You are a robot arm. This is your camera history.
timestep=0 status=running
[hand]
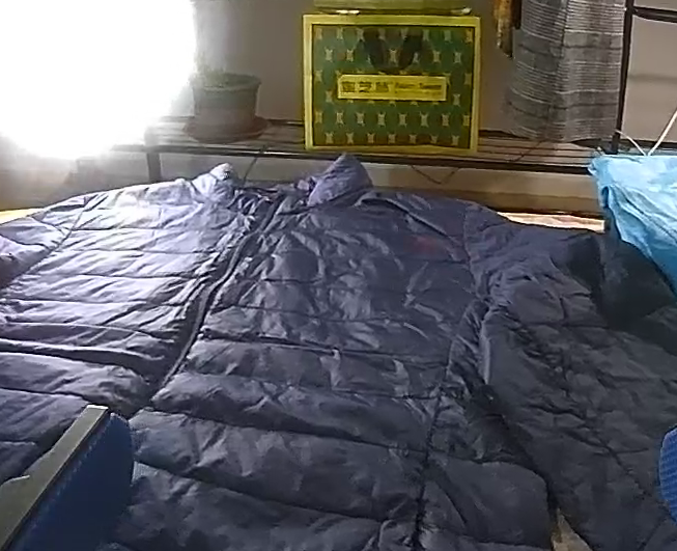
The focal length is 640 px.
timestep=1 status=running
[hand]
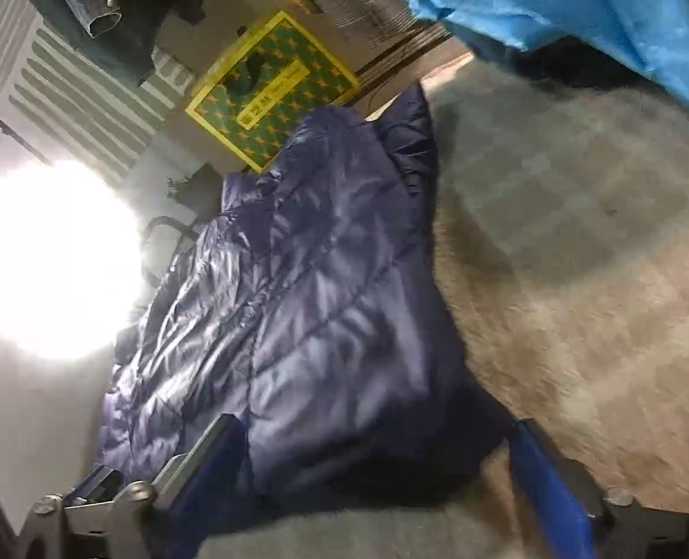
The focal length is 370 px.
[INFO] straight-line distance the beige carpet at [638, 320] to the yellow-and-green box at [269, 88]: 0.837 m
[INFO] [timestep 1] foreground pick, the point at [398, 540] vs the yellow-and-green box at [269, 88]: the point at [398, 540]
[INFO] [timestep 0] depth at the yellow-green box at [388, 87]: 1.160 m
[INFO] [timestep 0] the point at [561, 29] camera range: 0.940 m
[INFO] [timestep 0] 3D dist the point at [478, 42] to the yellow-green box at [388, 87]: 0.191 m
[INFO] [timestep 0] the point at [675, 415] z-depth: 0.400 m
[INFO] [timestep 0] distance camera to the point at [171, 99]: 1.357 m
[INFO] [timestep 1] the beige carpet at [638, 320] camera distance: 0.092 m
